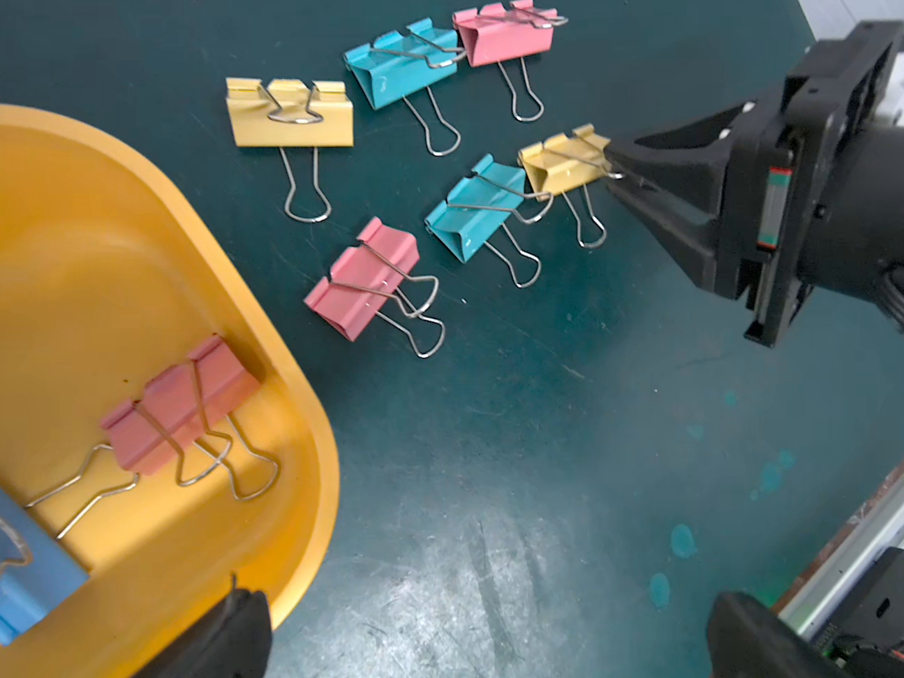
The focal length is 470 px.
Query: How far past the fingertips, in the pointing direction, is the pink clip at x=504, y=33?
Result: about 22.5 cm
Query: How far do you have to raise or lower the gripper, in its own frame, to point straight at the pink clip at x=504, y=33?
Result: 11.7 cm up
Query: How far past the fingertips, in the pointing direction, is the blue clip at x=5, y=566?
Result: about 4.8 cm
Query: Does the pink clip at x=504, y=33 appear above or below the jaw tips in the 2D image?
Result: above
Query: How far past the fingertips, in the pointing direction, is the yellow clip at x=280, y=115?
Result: about 15.4 cm
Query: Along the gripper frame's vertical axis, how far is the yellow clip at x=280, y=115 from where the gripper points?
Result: 8.3 cm up
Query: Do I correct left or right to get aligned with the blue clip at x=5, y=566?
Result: left
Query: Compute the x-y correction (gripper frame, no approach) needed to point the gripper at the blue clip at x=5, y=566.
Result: 16.3 cm left, then 4.3 cm down
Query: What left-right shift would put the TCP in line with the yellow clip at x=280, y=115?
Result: 8.7 cm left
